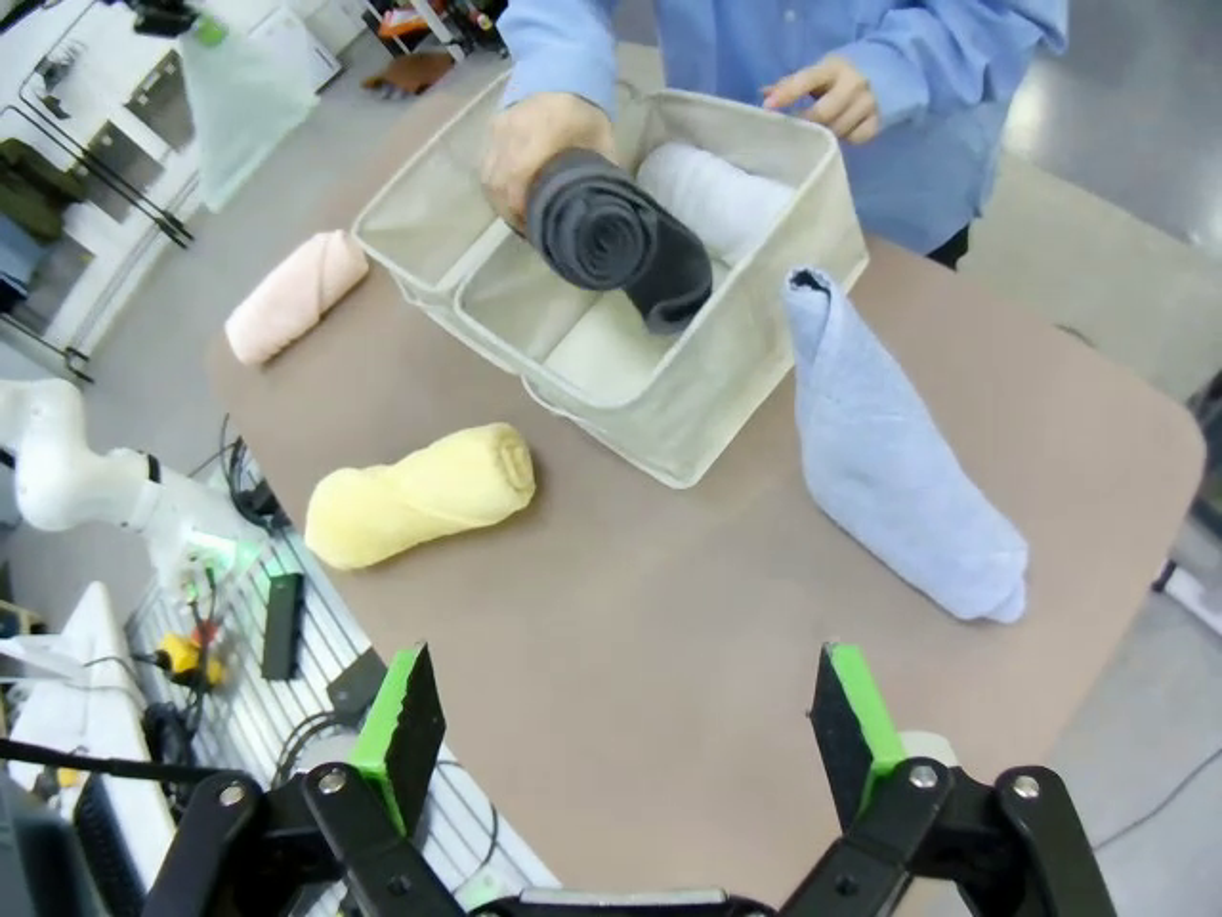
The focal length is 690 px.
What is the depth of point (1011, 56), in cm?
46.4
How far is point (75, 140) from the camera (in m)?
2.770
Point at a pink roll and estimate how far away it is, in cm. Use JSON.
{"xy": [329, 266], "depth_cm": 81.5}
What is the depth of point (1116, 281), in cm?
133.2
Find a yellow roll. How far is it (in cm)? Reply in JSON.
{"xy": [468, 482], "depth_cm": 56.5}
